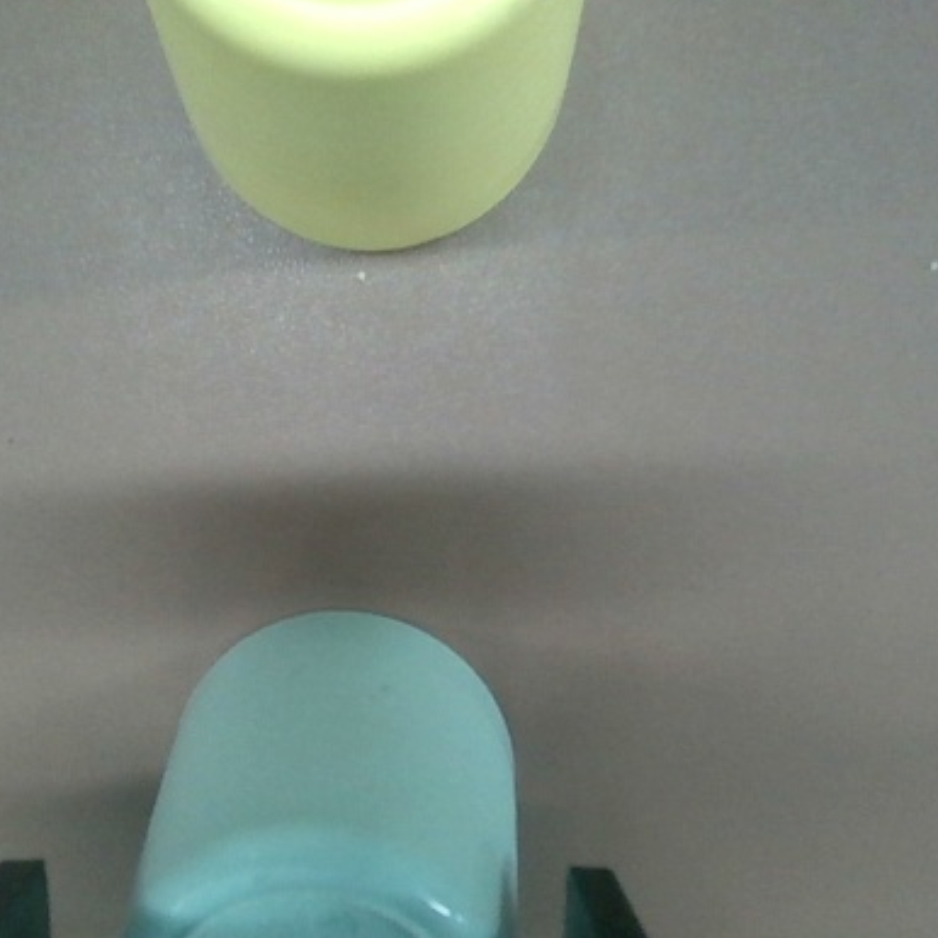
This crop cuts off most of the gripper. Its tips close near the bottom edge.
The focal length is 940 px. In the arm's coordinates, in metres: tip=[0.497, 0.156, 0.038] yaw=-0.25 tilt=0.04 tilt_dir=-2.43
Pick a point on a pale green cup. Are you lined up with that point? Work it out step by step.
Pale green cup: pixel (321, 900)
Going straight down, the gripper lands at: (316, 895)
Gap right in the picture: about 0.005 m
Gap up in the picture: about 0.021 m
Picture right, in the arm's axes = (cos(yaw), sin(yaw)) = (cos(-0.25), sin(-0.25)) = (0.969, -0.247)
Picture up, in the arm's axes = (-sin(yaw), cos(yaw)) = (0.247, 0.969)
Move = gap right * picture right + gap up * picture up = 0.005 * (0.969, -0.247) + 0.021 * (0.247, 0.969) = (0.010, 0.019) m
Target = tip + move = (0.497, 0.156) + (0.010, 0.019) = (0.507, 0.175) m
Length of the move = sqrt(0.010^2 + 0.019^2) = 0.021 m
Lined up (within 0.02 m)? 0.021 >= 0.02, so no
